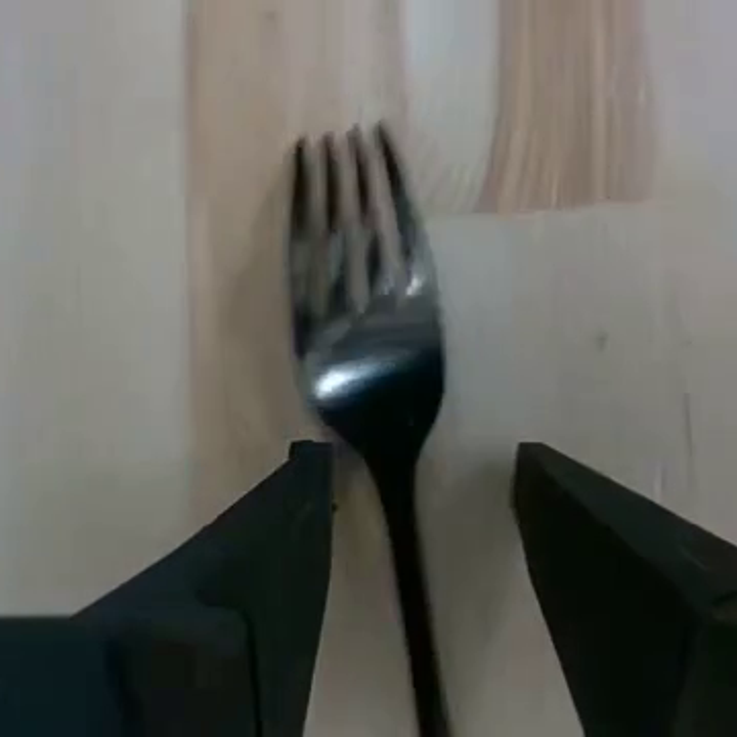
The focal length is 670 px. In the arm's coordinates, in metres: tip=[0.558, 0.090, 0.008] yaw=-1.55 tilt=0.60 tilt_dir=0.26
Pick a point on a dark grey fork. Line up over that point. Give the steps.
Dark grey fork: at (365, 308)
Spot straight below the gripper: (439, 476)
Error right in the picture ≈ -0.010 m
Error up in the picture ≈ 0.026 m
Picture right, in the arm's axes = (cos(yaw), sin(yaw)) = (cos(-1.55), sin(-1.55)) = (0.021, -1.000)
Picture up, in the arm's axes = (-sin(yaw), cos(yaw)) = (1.000, 0.021)
Move = error right × picture right + error up × picture up = -0.010 × (0.021, -1.000) + 0.026 × (1.000, 0.021) = (0.026, 0.011) m
Goal = tip + move = (0.558, 0.090) + (0.026, 0.011) = (0.584, 0.101) m
Length of the move = √(0.026² + 0.011²) = 0.028 m
Lined up to begin with (within 0.02 m)? 0.028 ≥ 0.02, so no
